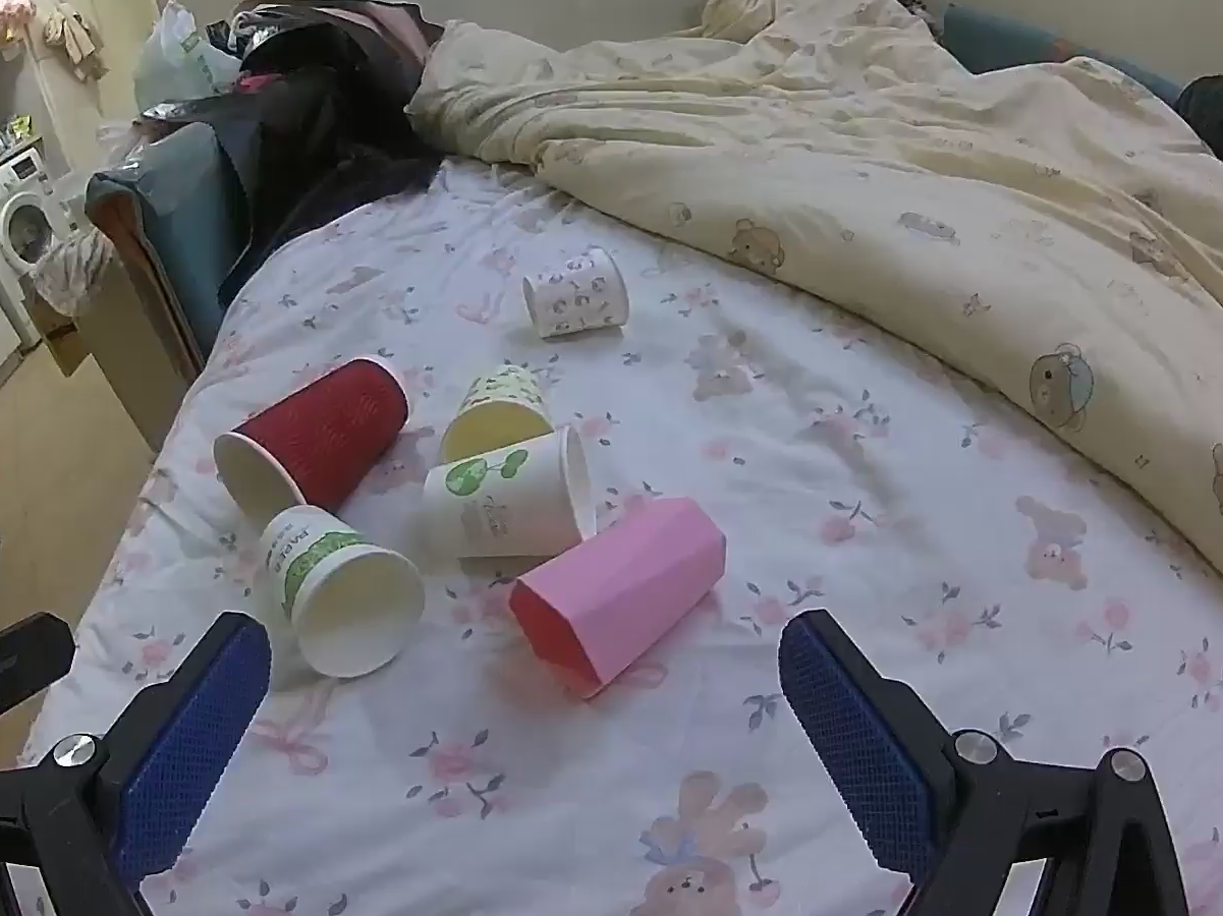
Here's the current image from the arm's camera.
**After a quarter turn to the left, which edge would the green-and-white paper cup near (343, 591) be closer to, the bottom or top?
(A) bottom
(B) top**
(A) bottom

**Starting above the yellow-lined cup near (500, 412), does the gripper need to move left in the image to reach the red ribbed cup near (316, 445)?
(A) no
(B) yes**
(B) yes

**On which side should I place a label so it stays clear of the green-and-white paper cup near (343, 591), right or left?
(A) left
(B) right**
(B) right

